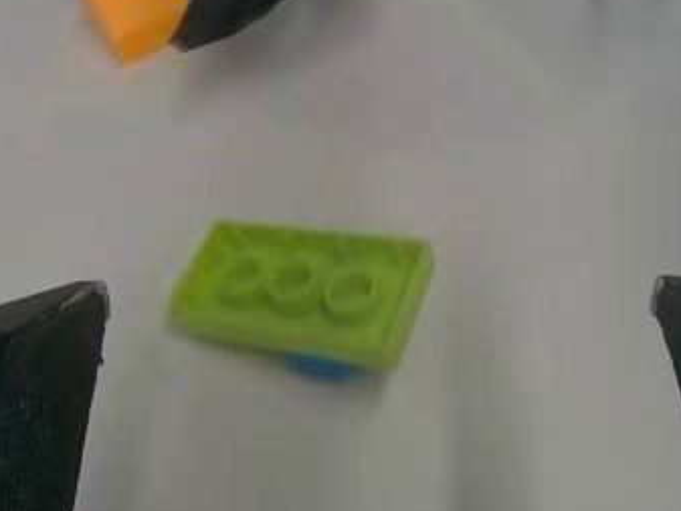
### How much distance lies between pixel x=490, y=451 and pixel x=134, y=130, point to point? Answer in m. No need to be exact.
Around 0.15 m.

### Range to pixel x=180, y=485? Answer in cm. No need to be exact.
Around 18 cm.

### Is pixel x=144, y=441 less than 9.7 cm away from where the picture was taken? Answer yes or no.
No.

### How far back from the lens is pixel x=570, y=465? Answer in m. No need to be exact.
Around 0.18 m.

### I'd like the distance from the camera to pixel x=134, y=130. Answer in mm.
Around 251 mm.

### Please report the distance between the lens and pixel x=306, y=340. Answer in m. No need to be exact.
Around 0.18 m.

